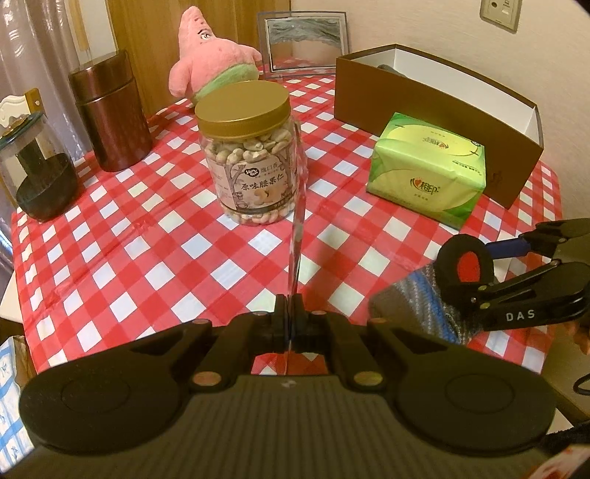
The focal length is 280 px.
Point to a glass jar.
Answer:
(37, 173)

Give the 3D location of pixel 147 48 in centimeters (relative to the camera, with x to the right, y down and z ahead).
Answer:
(-29.1, -38.4, 41.9)

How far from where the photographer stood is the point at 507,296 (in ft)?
0.47

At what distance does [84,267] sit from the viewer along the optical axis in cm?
27.5

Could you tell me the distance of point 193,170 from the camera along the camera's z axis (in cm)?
37.9

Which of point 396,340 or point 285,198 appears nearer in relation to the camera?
point 396,340

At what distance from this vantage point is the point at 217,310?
0.25 meters

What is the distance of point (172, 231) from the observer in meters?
0.31

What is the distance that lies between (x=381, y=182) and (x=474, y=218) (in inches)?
5.65

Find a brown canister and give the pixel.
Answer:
(111, 111)

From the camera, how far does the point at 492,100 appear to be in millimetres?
396

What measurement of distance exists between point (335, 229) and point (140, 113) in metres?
0.37

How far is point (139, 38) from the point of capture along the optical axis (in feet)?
1.28

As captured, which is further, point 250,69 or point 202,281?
point 250,69

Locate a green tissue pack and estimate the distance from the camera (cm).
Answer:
(428, 173), 26.3 cm

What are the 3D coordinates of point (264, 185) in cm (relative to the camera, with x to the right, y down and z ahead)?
(-2.4, -4.8, 27.0)

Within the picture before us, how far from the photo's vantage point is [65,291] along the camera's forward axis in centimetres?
25.0

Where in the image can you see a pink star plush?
(210, 74)

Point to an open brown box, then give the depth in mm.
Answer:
(424, 107), 325 mm

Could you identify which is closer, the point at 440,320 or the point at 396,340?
the point at 396,340

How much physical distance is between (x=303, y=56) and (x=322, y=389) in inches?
27.02

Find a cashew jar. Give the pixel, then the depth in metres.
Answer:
(251,162), 0.246 metres

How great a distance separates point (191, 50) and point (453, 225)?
53.9 cm
